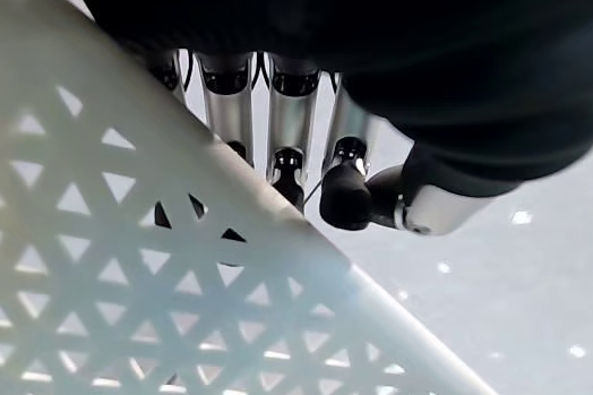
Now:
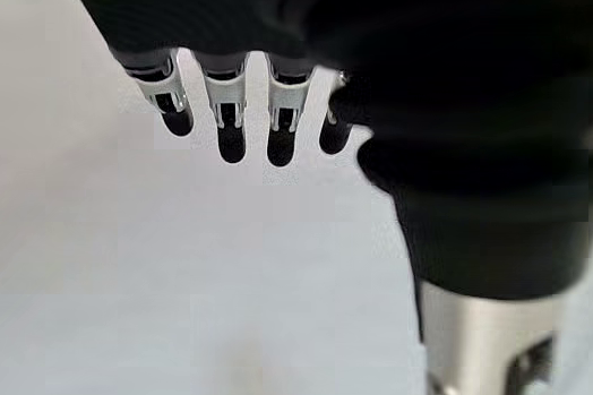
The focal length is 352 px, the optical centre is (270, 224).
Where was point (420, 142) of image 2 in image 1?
on the gripper
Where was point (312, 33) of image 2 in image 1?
on the gripper
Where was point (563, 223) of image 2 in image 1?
on the gripper
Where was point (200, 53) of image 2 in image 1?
on the gripper
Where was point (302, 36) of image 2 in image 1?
on the gripper
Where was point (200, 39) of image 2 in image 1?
on the gripper
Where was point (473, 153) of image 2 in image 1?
on the gripper
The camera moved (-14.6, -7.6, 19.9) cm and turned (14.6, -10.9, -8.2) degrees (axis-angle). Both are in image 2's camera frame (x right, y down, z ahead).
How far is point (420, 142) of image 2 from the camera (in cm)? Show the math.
In image 1: it moves with the camera, so can't triangulate
Depth by eye ≈ 6.4 cm
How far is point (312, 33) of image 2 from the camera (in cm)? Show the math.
In image 1: it moves with the camera, so can't triangulate
Depth by eye ≈ 6.1 cm
